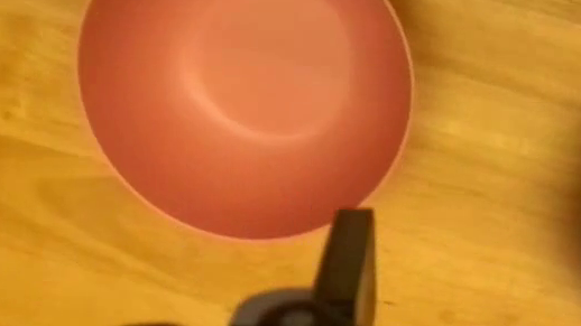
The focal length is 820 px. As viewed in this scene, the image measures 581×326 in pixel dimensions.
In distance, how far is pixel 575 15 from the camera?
432 millimetres

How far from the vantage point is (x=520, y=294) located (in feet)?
1.631

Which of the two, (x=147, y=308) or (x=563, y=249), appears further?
(x=147, y=308)

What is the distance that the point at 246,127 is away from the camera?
19.40 inches

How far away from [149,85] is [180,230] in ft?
0.341

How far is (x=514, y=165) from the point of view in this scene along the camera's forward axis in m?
0.469

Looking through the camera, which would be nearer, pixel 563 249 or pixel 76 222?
pixel 563 249

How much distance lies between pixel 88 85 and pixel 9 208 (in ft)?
0.485

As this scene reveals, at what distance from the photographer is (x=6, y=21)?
51.0cm

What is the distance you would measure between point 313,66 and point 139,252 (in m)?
0.171

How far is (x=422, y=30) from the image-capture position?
1.493ft

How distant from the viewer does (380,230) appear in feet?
1.651

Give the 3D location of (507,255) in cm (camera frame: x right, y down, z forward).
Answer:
(13.2, 5.7, 49.1)

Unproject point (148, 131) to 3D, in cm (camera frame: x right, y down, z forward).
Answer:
(-7.5, -1.7, 47.1)

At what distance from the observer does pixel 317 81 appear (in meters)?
0.474

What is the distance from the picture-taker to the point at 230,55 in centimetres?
48.1

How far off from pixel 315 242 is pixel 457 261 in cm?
8.8

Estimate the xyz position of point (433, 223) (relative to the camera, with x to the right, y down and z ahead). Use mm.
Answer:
(87, 37, 494)

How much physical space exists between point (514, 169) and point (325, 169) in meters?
0.110

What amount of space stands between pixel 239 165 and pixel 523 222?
17.1 cm
